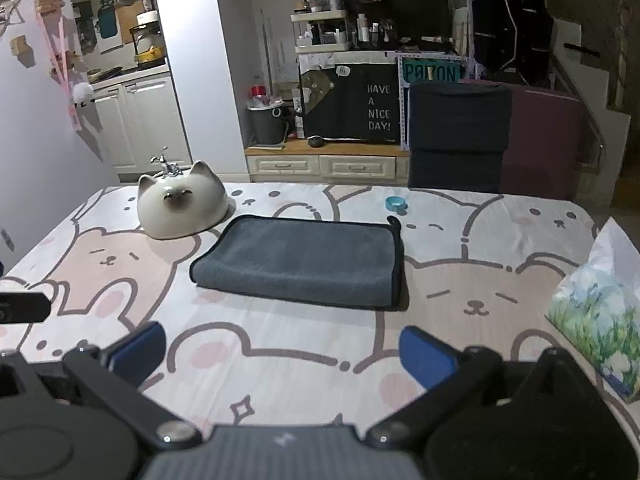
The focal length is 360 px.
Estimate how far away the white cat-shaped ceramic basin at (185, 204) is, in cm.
68.0
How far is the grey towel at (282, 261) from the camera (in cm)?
53.0
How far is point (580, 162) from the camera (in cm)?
167.0
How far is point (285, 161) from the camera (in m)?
2.347
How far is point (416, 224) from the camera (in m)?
0.595
